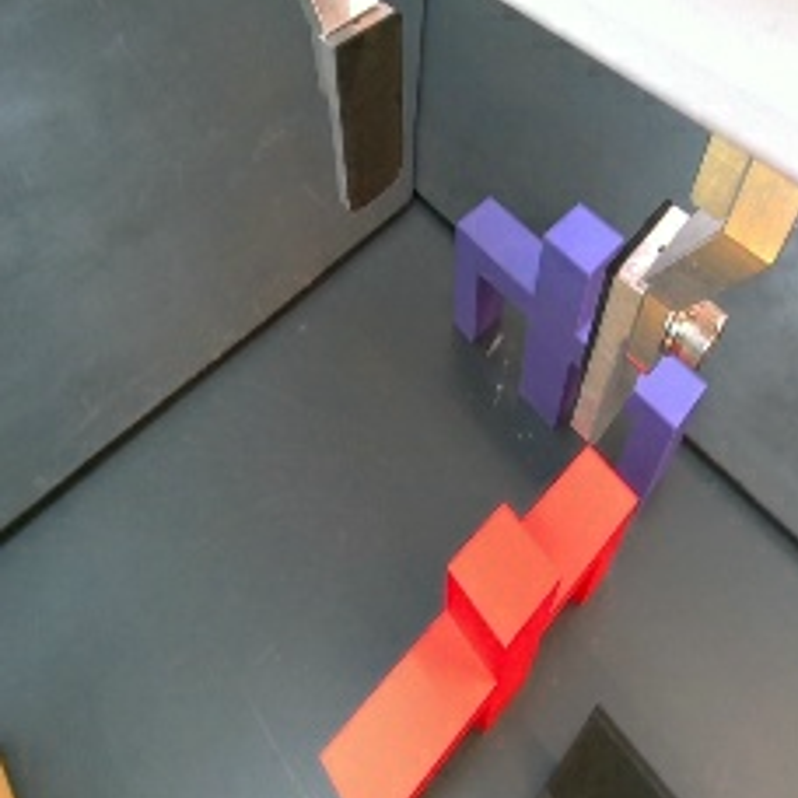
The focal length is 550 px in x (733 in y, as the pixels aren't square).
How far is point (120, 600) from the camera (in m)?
0.295
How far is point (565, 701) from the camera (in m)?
0.275
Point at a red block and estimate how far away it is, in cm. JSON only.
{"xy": [502, 589], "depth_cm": 19.7}
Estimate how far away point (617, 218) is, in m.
0.361
